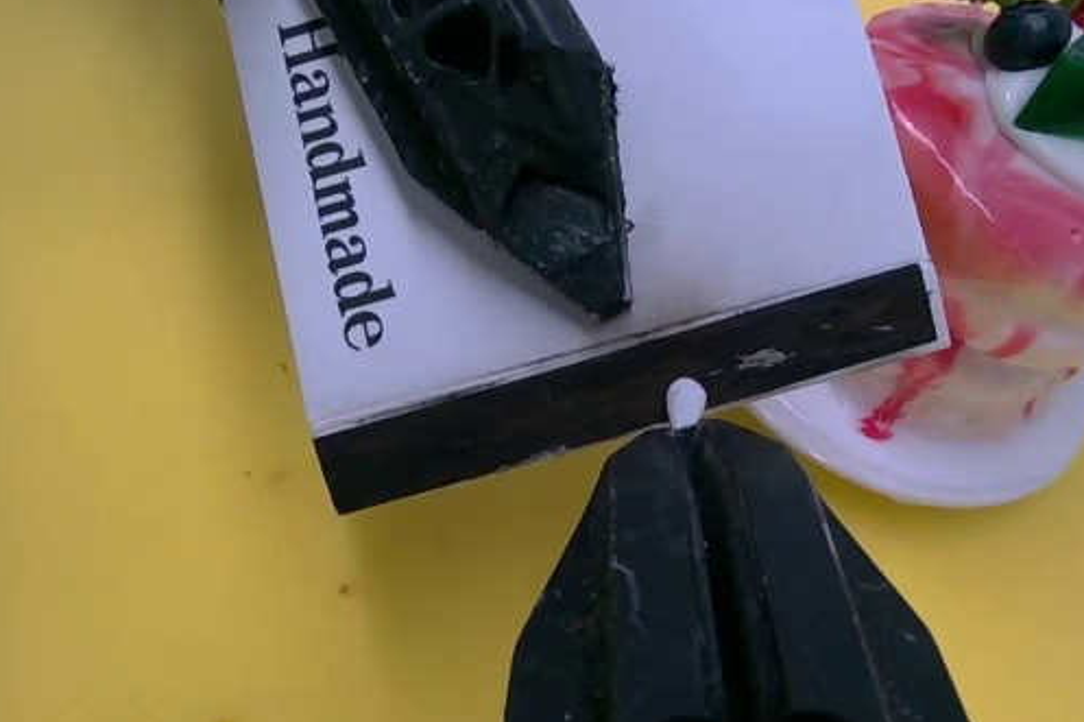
Operator: To pick up the dark berry at [1032, 29], how wide is it across in cm? Use a full sentence.
Robot: The dark berry at [1032, 29] is roughly 1.5 cm across.
